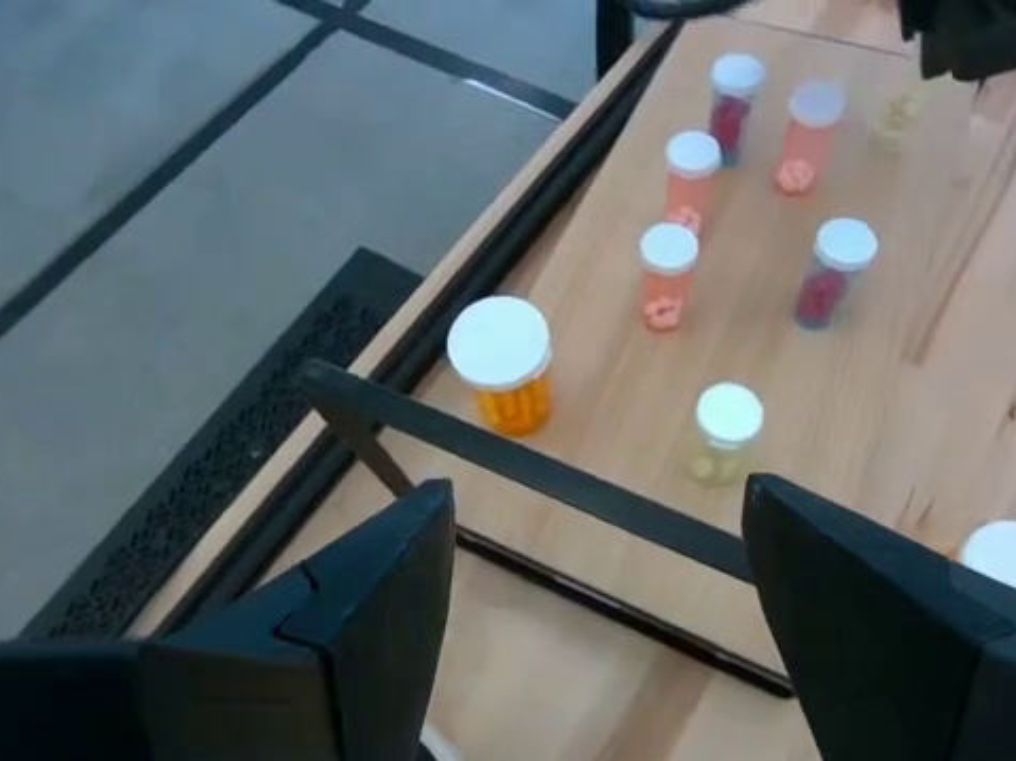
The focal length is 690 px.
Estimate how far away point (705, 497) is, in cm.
33.0
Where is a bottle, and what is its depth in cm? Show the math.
Pixel: (728, 412)
Edge pixels: (699, 430), (754, 438)
Size in pixels = √((754 - 699)² + (438 - 430)²) = 56 px
Actual size ≈ 2.2 cm
Distance = focal length × actual size / size in pixels = 690 × 2.2 / 56 = 27.1 cm
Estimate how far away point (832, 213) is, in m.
0.400
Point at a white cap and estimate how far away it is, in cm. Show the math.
Pixel: (497, 335)
Edge pixels: (448, 344), (550, 344)
Size in pixels = 550 - 448 = 102 px
Actual size ≈ 4.5 cm
Distance = focal length × actual size / size in pixels = 690 × 4.5 / 102 = 30.4 cm
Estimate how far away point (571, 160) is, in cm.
47.6
